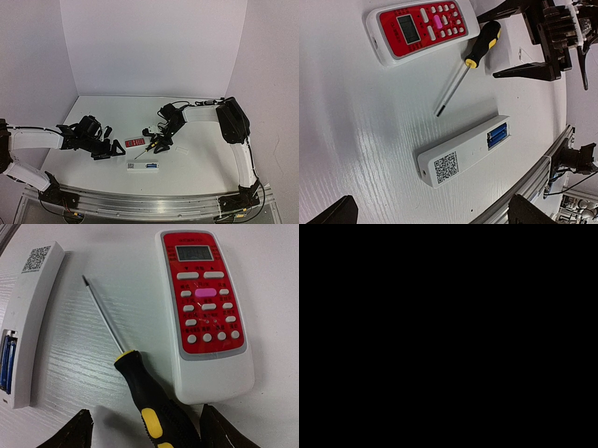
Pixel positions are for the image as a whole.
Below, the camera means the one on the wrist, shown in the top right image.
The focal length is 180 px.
Input: Which is farther from the spot the photo was taken from, the metal rail located at (541, 167) or the remote control located at (466, 155)?
Output: the metal rail
Input: Width across the remote control located at (466, 155), please. Answer in cm.
Output: 4.0 centimeters
Input: In three-dimensional space, how far apart are the remote control located at (466, 155) and the metal rail located at (541, 167) (cm)?
Output: 33.0 centimeters
